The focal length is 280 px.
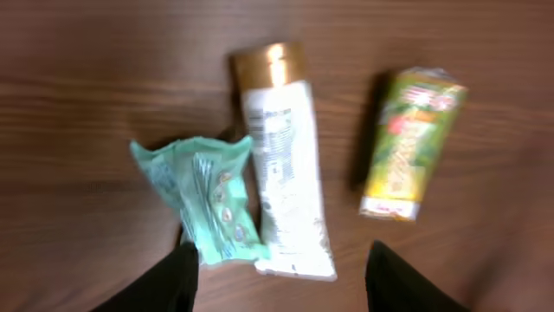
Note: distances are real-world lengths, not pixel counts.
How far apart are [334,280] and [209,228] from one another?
0.201m

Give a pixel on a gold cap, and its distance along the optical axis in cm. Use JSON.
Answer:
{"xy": [272, 67], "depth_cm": 18.0}

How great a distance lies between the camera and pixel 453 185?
0.342 meters

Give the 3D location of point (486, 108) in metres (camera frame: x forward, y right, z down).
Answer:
(0.319, 0.238, -0.055)

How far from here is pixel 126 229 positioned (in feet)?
0.734

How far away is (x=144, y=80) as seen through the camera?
195 millimetres

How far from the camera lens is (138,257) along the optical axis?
0.235 m

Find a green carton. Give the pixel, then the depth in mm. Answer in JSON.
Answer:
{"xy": [408, 142], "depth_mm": 241}

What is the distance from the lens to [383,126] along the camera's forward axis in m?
0.240

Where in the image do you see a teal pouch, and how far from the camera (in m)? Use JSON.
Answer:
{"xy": [206, 198], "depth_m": 0.178}

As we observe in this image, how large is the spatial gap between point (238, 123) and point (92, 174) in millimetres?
113

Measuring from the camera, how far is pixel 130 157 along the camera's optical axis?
0.208 m

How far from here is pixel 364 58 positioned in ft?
0.808

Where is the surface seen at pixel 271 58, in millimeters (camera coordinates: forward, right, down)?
(178, -5, -62)

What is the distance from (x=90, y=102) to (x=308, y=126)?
0.150 meters

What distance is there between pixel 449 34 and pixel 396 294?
285 millimetres

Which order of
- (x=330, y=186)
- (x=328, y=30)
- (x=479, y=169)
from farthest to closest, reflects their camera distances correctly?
(x=479, y=169), (x=330, y=186), (x=328, y=30)

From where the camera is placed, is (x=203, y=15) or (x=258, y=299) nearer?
(x=203, y=15)

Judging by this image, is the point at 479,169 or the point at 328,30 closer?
the point at 328,30

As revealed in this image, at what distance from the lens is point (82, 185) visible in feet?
0.665
